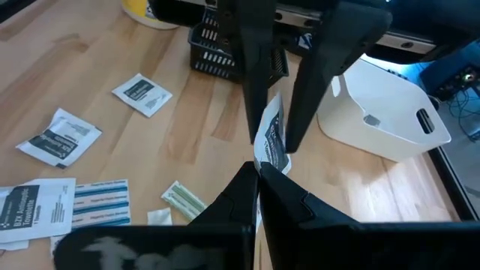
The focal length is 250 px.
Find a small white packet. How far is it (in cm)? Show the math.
Location: (140, 93)
Edges: (125, 82), (161, 106)
Apparent size = √((161 − 125)² + (106 − 82)²) = 43 px
Actual size ≈ 5.6 cm
Depth = focal length × actual size / apparent size = 250 × 5.6 / 43 = 32.6 cm
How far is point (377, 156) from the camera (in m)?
0.42
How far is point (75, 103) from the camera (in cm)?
27.1
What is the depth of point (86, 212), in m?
0.21
